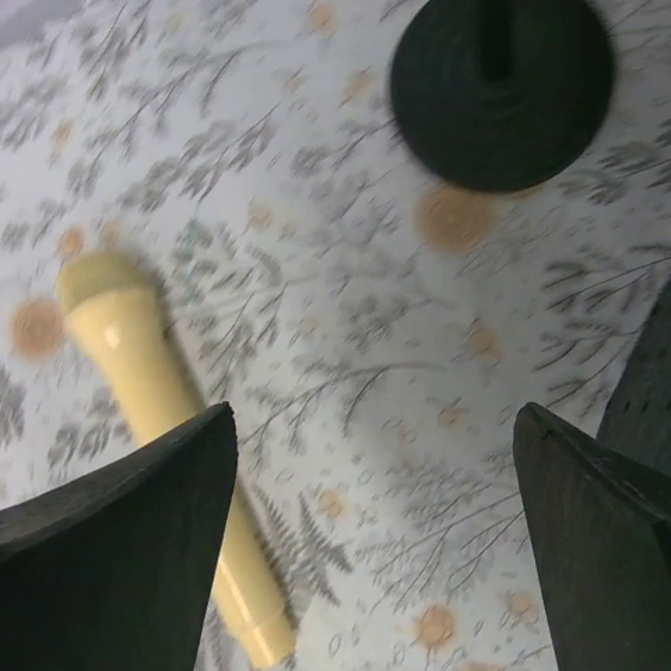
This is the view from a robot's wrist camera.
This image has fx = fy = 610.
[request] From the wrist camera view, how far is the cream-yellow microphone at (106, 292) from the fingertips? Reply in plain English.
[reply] Straight-line range from the fingertips to the cream-yellow microphone at (106, 292): 21.5 cm.
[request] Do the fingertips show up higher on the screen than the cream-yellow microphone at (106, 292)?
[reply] No.
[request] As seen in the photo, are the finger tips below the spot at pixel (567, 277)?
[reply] Yes.
